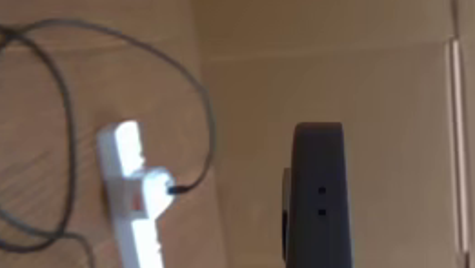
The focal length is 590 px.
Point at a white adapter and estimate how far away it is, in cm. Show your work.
Pixel: (137, 185)
Opposite edges: (112, 216), (171, 203)
Apparent size = √((171 - 112)² + (216 - 203)²) = 60 px
Physical size ≈ 6.5 cm
Distance = focal length × physical size / apparent size = 590 × 6.5 / 60 = 63.9 cm
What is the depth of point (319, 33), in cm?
102.0
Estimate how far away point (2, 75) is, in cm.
49.3
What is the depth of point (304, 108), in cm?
104.4
